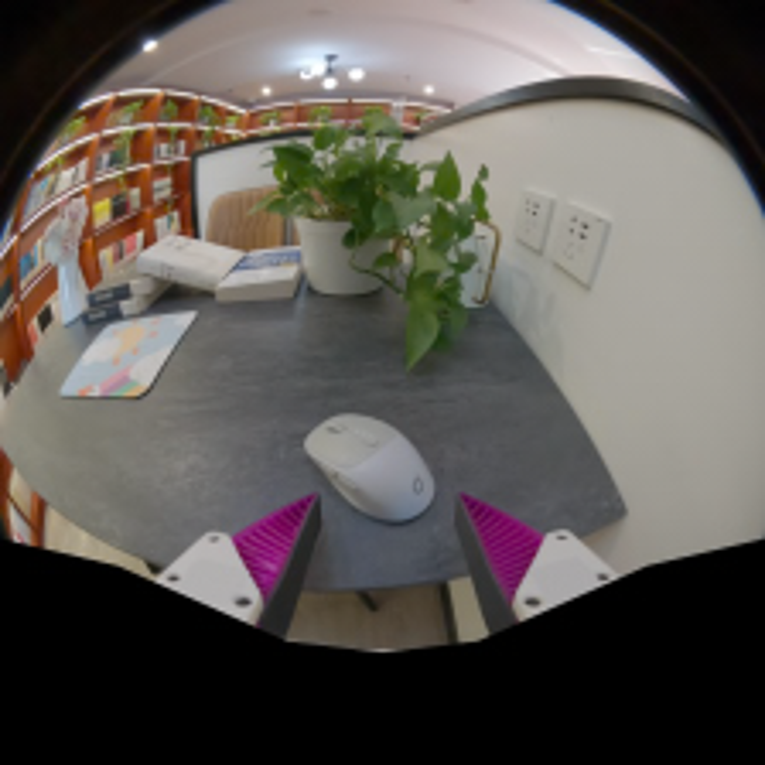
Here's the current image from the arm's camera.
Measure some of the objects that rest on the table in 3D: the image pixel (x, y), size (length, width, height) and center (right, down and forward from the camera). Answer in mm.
1. white computer mouse: [377, 469], [98, 59, 37], [-10, 63, 215] mm

